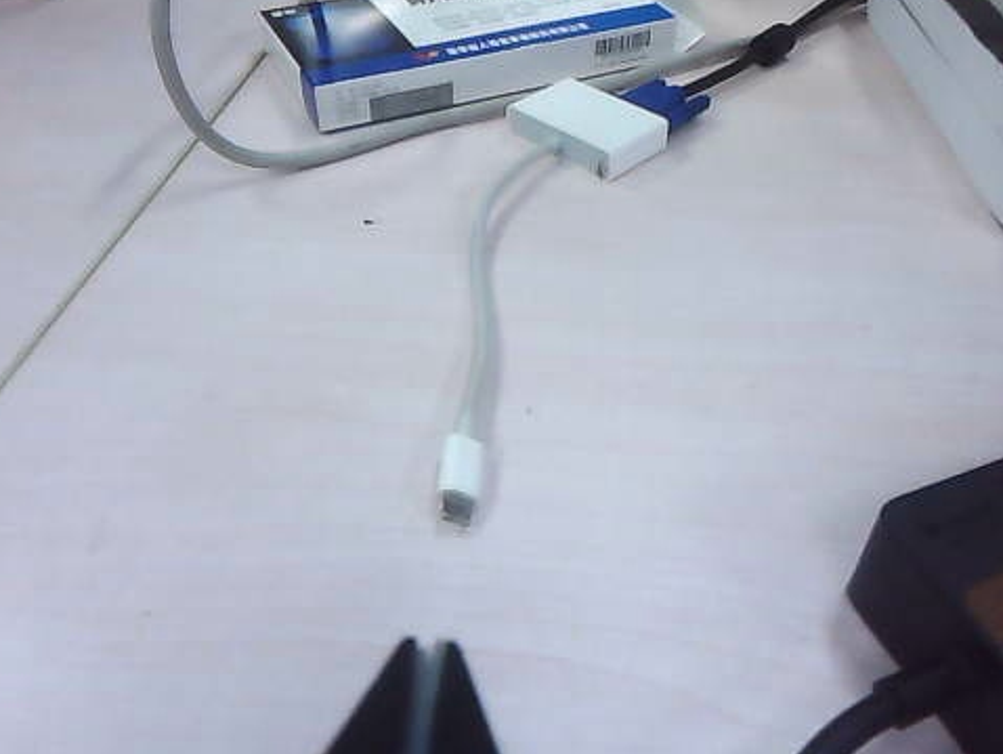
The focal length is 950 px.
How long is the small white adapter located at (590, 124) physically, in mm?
Around 62 millimetres, longest side.

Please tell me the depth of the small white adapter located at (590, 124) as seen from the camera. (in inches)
I'd estimate 15.7 inches.

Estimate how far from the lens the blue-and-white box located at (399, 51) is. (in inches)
Depth: 16.9 inches.

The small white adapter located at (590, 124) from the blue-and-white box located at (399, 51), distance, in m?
Best guess: 0.097 metres.

